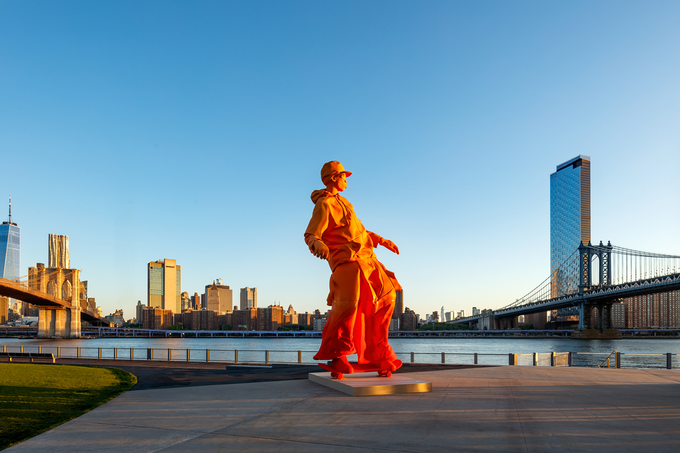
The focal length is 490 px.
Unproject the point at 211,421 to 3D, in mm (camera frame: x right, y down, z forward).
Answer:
(-1518, 2311, 5773)

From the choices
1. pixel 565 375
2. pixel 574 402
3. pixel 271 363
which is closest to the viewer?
pixel 574 402

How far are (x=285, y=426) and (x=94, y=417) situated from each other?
2.59m

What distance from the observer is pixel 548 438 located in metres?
4.83

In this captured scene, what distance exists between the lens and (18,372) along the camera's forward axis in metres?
12.3

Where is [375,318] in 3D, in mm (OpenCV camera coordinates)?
(653, 1680, 8938)

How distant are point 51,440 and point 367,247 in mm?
5835

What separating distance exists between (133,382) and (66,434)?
4958 mm

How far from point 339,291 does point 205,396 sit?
2.80 meters

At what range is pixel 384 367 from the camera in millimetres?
8844

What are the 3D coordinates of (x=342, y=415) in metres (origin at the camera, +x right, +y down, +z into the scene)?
(0.03, 2.34, 6.04)

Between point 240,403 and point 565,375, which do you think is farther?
point 565,375

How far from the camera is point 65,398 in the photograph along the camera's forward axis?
25.3 feet

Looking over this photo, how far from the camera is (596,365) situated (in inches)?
884

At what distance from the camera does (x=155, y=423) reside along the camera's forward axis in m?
5.74

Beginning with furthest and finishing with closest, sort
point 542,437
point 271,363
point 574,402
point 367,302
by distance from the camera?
point 271,363 → point 367,302 → point 574,402 → point 542,437

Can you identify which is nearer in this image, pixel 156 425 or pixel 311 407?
pixel 156 425

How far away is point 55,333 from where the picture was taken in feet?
222

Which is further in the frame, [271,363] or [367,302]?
[271,363]

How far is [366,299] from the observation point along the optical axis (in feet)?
29.2

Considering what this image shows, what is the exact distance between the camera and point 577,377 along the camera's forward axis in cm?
1030

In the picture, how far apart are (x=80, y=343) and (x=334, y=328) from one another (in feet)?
227

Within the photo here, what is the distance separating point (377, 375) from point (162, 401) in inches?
150
